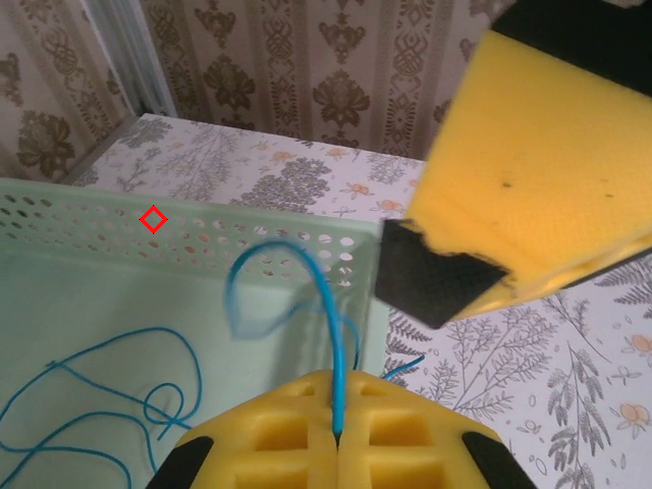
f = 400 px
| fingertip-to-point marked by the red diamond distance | 231mm. |
